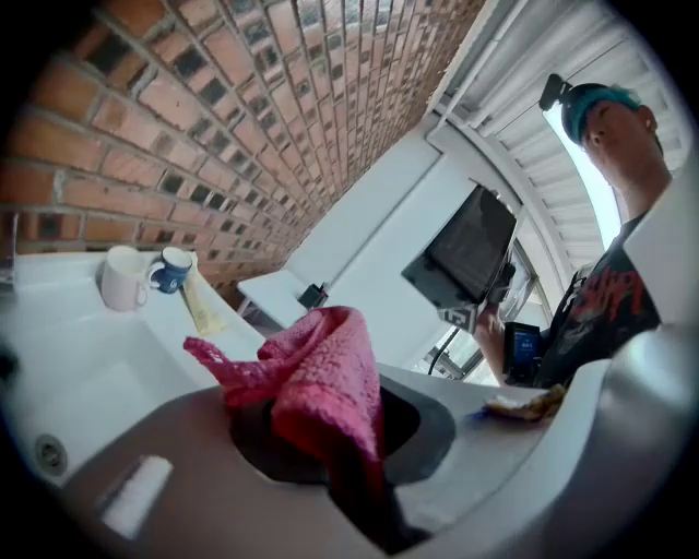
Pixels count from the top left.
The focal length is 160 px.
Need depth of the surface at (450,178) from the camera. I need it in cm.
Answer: about 117.5 centimeters
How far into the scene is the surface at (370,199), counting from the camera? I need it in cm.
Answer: about 119.5 centimeters
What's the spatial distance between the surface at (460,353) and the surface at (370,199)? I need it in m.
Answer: about 1.993 meters
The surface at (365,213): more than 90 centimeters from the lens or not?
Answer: yep
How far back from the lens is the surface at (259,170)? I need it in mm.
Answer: about 400 millimeters
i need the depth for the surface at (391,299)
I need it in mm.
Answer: about 1265 millimeters
